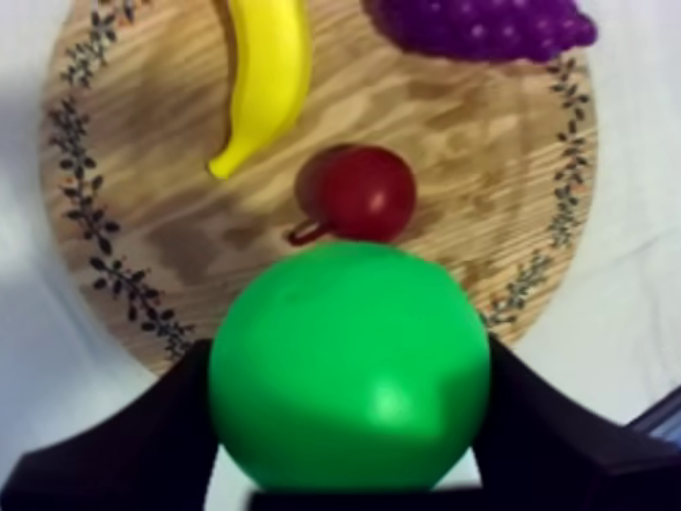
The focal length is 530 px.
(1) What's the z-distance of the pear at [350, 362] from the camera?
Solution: 10.6 cm.
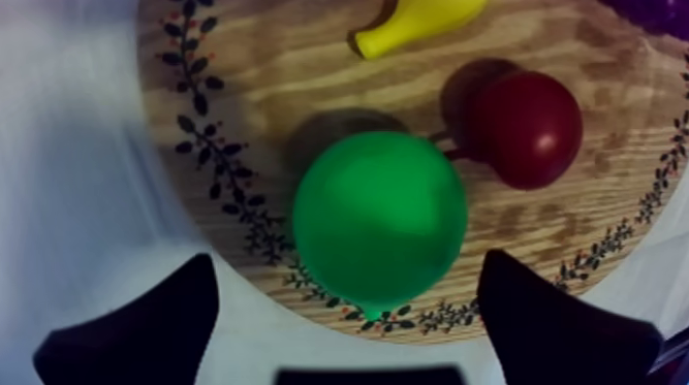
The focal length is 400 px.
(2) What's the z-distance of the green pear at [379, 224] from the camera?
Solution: 14.2 cm.
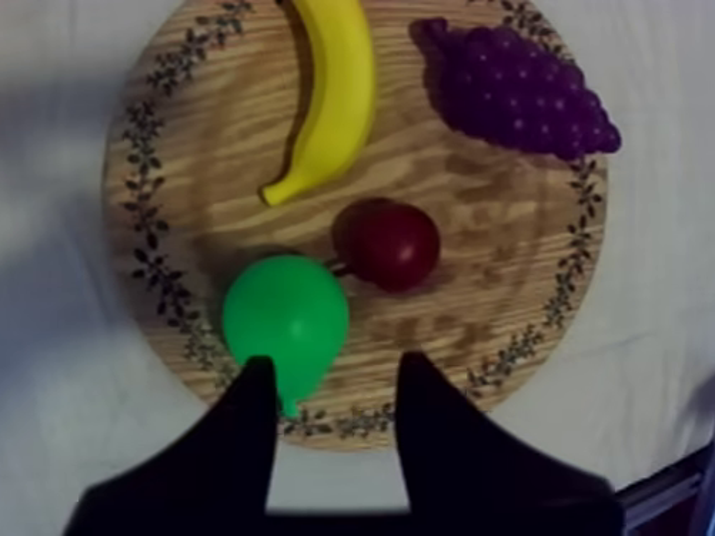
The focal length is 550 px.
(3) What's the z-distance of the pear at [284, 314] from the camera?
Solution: 28.3 cm.
